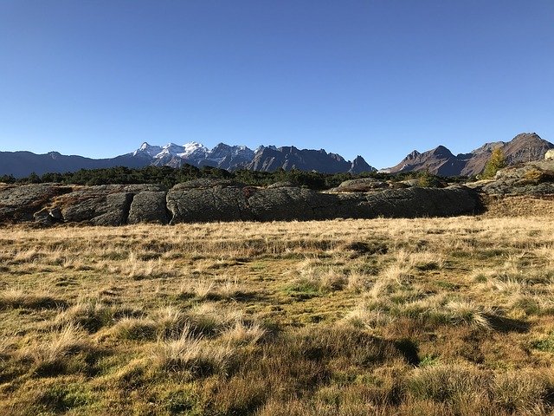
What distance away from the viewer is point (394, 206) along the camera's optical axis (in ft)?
138

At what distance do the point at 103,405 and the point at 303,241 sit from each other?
16.7 meters

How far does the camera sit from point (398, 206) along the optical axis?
42094 millimetres

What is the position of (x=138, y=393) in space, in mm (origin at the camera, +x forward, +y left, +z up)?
(5348, 1963, -2611)

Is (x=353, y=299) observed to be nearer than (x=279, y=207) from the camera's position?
Yes

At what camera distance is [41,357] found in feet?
20.5

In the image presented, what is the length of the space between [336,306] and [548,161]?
67999 mm

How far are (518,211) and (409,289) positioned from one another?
38.8 metres

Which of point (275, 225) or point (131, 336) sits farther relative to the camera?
point (275, 225)

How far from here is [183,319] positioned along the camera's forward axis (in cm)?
820

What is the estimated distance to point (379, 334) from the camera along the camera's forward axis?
7738mm

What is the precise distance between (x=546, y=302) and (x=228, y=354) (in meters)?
8.17

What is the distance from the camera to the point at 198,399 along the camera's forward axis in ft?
17.1

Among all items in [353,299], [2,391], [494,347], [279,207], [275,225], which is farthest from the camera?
[279,207]

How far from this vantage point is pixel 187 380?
5.71m

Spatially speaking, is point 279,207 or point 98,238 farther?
point 279,207

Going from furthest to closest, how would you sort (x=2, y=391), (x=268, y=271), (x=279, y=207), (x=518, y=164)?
1. (x=518, y=164)
2. (x=279, y=207)
3. (x=268, y=271)
4. (x=2, y=391)

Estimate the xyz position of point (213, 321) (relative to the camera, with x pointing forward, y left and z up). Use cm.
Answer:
(820, 138, -245)

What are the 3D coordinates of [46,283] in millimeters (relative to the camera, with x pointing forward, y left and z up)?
(12602, 7680, -2522)

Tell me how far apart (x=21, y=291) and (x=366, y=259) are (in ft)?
43.5

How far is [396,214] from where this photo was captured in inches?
1619

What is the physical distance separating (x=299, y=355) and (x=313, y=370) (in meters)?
0.53

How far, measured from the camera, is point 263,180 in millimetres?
59094
